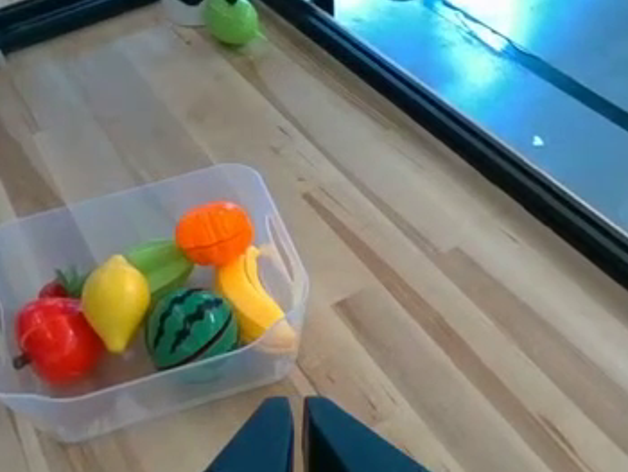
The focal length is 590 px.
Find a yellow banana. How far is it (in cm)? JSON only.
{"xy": [239, 282], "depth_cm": 39.5}
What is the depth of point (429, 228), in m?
0.472
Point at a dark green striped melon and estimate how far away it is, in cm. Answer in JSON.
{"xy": [191, 327], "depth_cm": 36.0}
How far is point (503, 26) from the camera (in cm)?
260.0
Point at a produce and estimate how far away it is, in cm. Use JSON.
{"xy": [115, 293], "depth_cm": 37.1}
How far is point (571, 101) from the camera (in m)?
2.247
